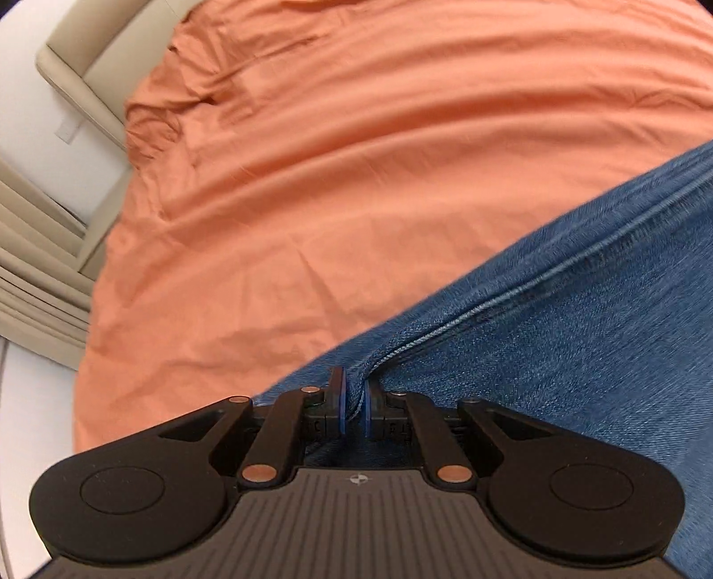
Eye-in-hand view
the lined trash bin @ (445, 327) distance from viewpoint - Can't see any lined trash bin.
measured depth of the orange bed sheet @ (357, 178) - 22cm.
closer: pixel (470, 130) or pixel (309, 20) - Pixel (470, 130).
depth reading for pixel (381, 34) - 33cm.
